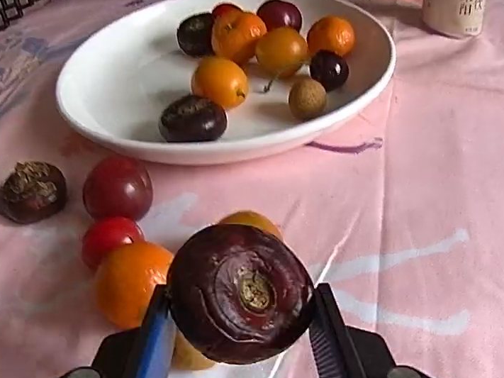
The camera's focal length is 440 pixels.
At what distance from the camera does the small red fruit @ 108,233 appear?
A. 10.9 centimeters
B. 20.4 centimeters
B.
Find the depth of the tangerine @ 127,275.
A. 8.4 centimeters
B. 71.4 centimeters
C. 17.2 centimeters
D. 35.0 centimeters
C.
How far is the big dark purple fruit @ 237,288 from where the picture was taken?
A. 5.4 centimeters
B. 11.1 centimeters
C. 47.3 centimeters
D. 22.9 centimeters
B.
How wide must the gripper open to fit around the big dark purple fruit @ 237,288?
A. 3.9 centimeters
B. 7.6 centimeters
A.
